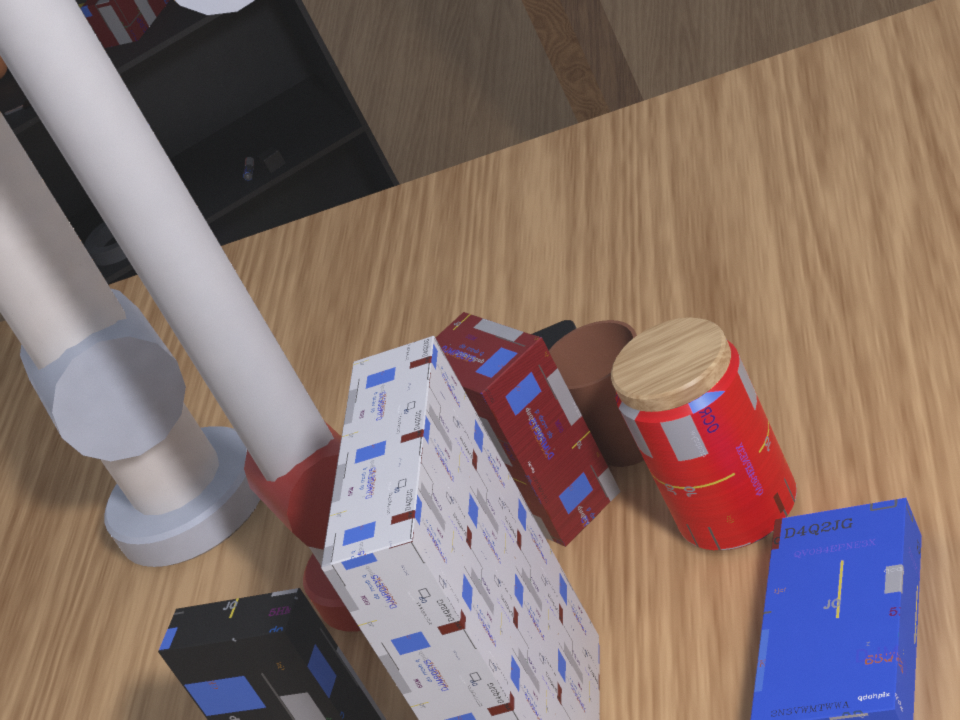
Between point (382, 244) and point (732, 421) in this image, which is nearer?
point (732, 421)

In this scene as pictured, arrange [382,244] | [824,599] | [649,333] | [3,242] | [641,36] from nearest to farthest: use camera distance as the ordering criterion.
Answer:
[824,599]
[649,333]
[3,242]
[382,244]
[641,36]

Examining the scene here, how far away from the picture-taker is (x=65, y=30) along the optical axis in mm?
1253

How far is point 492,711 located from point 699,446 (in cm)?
26.5

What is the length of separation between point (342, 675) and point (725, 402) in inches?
12.24

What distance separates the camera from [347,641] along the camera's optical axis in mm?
1512

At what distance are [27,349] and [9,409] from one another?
420 mm

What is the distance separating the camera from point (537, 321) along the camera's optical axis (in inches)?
68.35

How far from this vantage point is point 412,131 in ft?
12.184

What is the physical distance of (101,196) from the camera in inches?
51.73

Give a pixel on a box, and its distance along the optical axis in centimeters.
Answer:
(531, 423), 144.2 centimeters

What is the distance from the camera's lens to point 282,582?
160.1cm

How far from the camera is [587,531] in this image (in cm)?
149.5

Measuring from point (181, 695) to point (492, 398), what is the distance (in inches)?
13.93

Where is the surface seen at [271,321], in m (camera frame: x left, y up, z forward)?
(0.198, 0.037, 1.923)

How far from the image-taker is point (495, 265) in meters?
1.834

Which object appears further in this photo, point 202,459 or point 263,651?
point 202,459

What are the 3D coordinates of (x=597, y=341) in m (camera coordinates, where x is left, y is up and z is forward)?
(-0.089, 0.014, 1.539)
